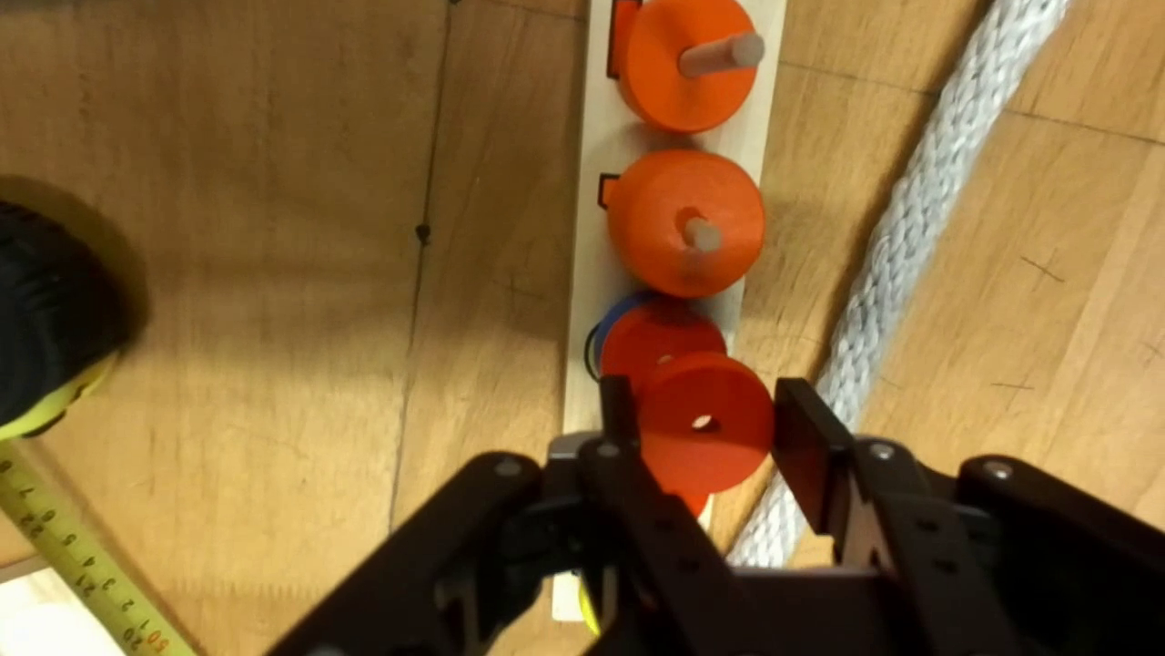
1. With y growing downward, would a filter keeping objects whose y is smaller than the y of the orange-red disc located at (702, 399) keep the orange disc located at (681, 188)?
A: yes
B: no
A
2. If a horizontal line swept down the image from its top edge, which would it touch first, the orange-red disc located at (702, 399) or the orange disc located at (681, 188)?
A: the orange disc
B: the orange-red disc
A
